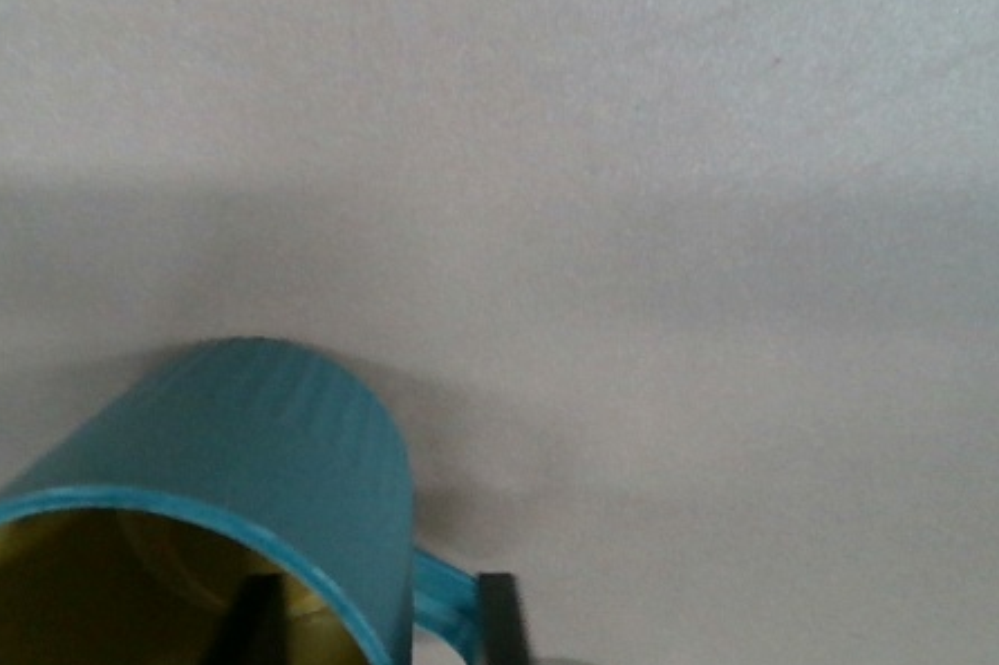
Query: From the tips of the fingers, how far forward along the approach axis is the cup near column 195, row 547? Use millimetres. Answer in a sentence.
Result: The fingertips would draw level with the cup near column 195, row 547 after a forward move of 46mm.
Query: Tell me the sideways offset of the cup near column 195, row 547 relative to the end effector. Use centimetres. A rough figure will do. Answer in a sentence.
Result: In the left-right direction, the cup near column 195, row 547 is displaced from the claw by 5cm left.
